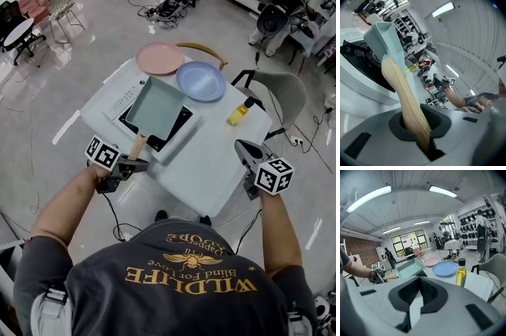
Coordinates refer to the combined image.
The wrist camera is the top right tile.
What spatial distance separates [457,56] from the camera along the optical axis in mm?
2265

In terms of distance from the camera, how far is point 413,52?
458.6 cm

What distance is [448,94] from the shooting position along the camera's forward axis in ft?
1.345

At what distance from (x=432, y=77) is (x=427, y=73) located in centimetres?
77.0

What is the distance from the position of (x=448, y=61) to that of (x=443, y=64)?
93.1cm

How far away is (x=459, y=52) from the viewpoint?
1.703 metres

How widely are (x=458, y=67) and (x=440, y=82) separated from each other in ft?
10.938

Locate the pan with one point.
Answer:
(384, 35)

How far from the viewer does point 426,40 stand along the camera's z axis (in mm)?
2847

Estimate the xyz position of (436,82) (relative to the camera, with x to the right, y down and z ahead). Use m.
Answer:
(0.116, -0.001, 0.406)

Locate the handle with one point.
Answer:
(407, 103)

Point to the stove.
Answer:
(357,61)

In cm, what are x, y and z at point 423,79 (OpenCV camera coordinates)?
(5.9, -39.9, 568.6)

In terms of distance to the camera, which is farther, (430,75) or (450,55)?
(430,75)

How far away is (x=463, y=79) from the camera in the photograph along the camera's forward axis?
2868 millimetres

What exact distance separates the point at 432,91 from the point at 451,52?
4.423 meters

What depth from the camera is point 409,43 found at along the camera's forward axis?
1477 millimetres

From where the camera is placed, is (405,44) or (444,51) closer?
(405,44)

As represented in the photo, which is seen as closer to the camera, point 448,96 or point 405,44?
point 448,96

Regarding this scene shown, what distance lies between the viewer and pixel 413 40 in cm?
144.6
